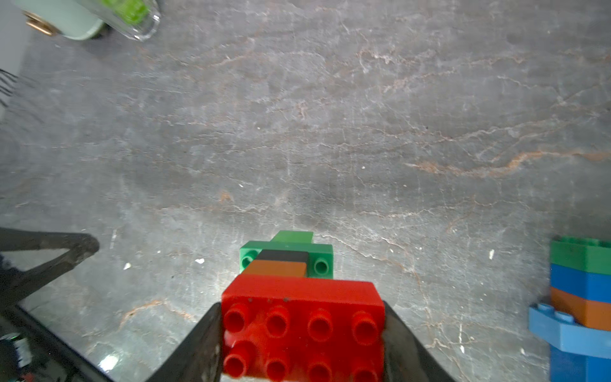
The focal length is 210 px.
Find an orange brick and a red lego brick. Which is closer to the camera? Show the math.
Orange brick: pixel (262, 267), depth ≈ 11.5 cm
Red lego brick: pixel (304, 328), depth ≈ 8.1 cm
Compare the depths: 8.1 < 11.5
Answer: red lego brick
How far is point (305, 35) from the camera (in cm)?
27.0
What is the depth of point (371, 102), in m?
0.245
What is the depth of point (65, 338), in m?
0.312
